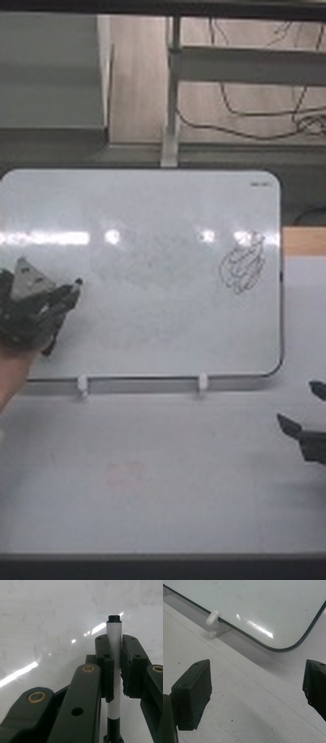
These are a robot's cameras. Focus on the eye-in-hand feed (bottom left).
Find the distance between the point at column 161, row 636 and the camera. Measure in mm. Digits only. 148
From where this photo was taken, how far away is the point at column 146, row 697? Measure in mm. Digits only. 78
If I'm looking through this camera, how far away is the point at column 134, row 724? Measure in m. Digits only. 0.134
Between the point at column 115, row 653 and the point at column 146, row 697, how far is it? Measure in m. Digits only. 0.040
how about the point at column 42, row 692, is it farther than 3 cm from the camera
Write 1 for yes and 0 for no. 1
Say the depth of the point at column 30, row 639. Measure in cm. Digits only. 12.6
